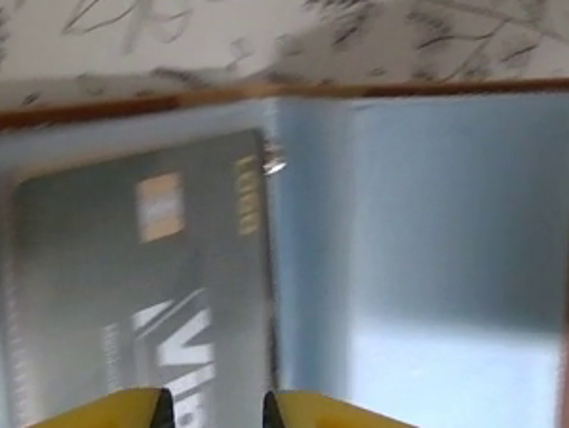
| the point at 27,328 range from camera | 11.7 cm |
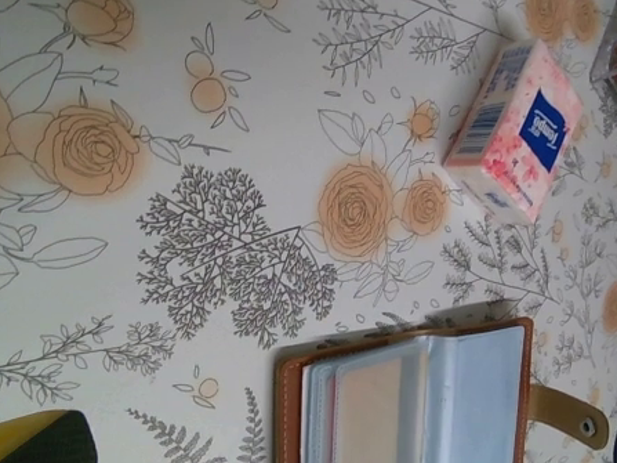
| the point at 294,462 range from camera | 20.9 cm |
